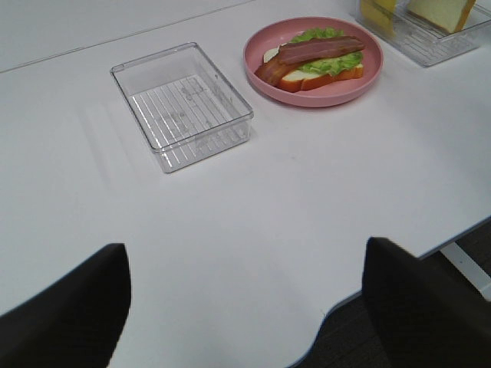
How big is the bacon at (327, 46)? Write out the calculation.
Physical size ≈ 13.3 cm
Edges: (277, 55), (362, 41)
Size in pixels = √((362 - 277)² + (55 - 41)²) = 86 px
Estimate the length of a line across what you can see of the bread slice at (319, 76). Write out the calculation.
Physical size ≈ 12.9 cm
Edges: (278, 83), (363, 70)
Size in pixels = √((363 - 278)² + (83 - 70)²) = 86 px
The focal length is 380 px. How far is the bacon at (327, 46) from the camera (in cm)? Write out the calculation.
Distance from the camera = focal length · physical size / size in pixels = 380 · 13.3 / 86 = 58.8 cm
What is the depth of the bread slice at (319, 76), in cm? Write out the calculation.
Distance from the camera = focal length · physical size / size in pixels = 380 · 12.9 / 86 = 57.0 cm
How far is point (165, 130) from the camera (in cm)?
51.9
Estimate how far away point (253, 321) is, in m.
0.348
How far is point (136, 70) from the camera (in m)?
0.553
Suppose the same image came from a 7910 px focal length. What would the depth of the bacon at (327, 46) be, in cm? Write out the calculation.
Distance from the camera = focal length · physical size / size in pixels = 7910 · 13.3 / 86 = 1223.3 cm
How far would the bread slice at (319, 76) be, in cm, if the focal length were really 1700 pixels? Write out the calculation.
Distance from the camera = focal length · physical size / size in pixels = 1700 · 12.9 / 86 = 255.0 cm
